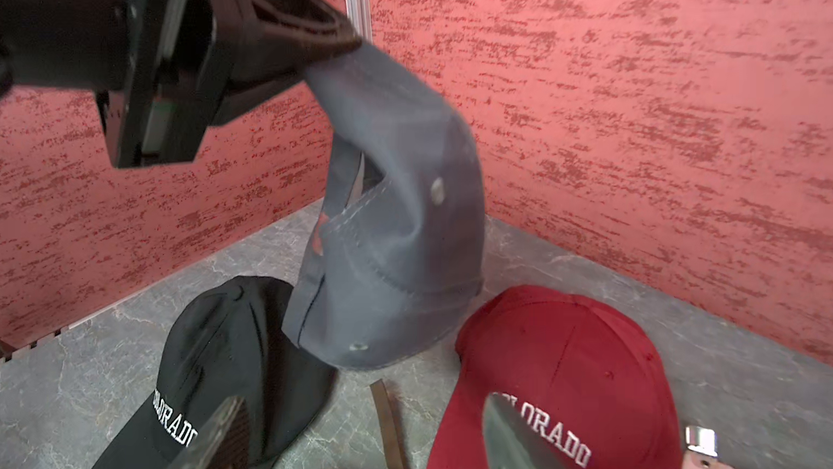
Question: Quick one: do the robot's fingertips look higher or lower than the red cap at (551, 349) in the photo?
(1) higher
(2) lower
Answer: (2) lower

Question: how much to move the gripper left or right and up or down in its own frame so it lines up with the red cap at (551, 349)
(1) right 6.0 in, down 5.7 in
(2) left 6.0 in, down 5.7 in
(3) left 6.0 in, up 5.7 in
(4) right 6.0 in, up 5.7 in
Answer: (1) right 6.0 in, down 5.7 in

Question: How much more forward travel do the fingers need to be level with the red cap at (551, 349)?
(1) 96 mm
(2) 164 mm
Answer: (2) 164 mm

